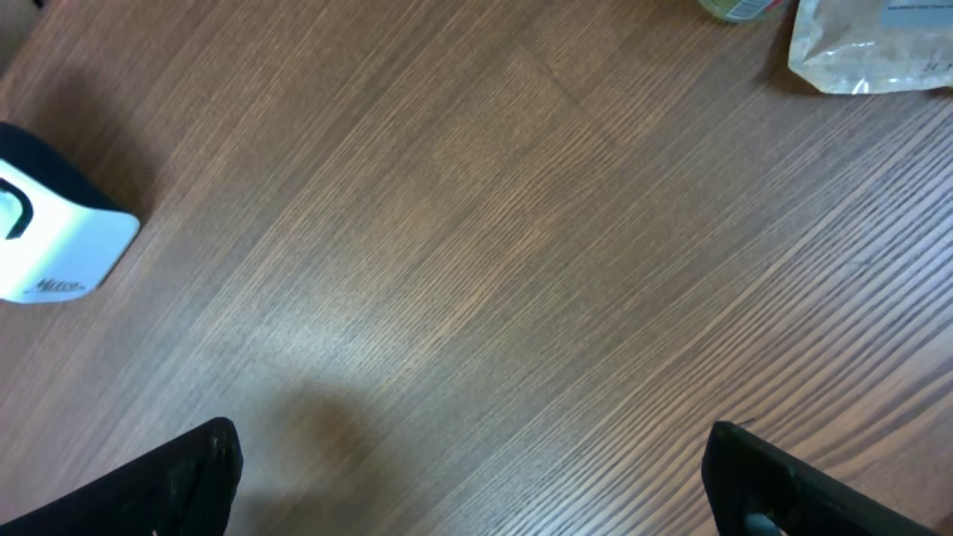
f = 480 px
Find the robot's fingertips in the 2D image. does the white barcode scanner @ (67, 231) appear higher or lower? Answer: Higher.
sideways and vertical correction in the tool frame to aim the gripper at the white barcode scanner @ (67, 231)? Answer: Left: 0.267 m and down: 0.038 m.
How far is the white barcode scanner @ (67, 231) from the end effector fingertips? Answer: Approximately 0.348 m.
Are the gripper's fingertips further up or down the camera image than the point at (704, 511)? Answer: Up.
